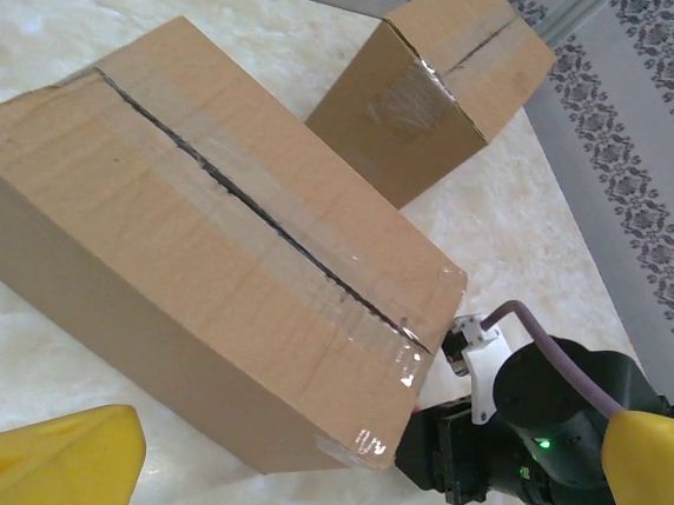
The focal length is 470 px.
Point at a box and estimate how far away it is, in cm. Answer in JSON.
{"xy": [186, 230], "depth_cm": 21.2}
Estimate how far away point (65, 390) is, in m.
0.298
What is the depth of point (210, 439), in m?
0.334
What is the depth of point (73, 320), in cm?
28.2
